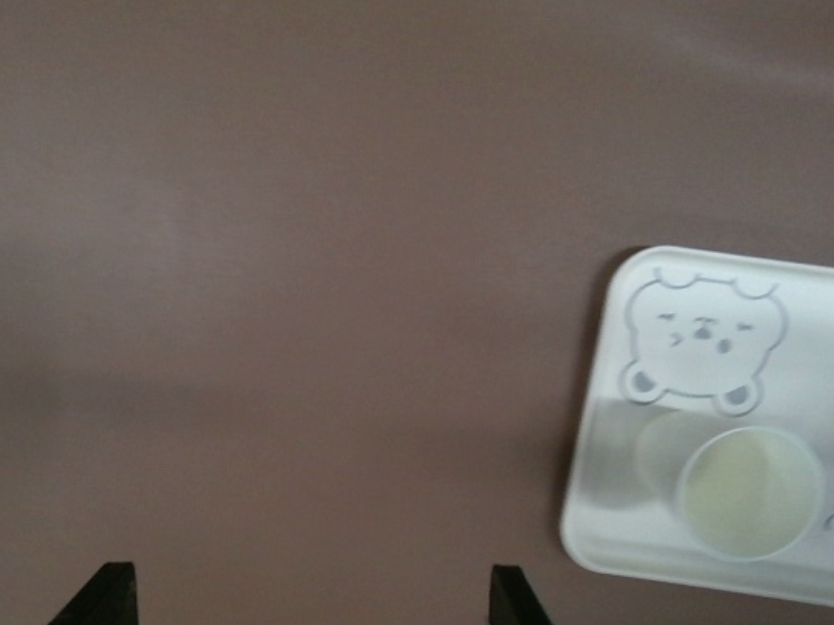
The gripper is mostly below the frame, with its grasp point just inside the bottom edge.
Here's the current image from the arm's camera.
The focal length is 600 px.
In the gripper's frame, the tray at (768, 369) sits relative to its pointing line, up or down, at 42 mm up.
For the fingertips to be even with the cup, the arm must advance 157 mm.
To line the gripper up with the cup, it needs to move 222 mm right.
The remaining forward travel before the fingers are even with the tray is 233 mm.
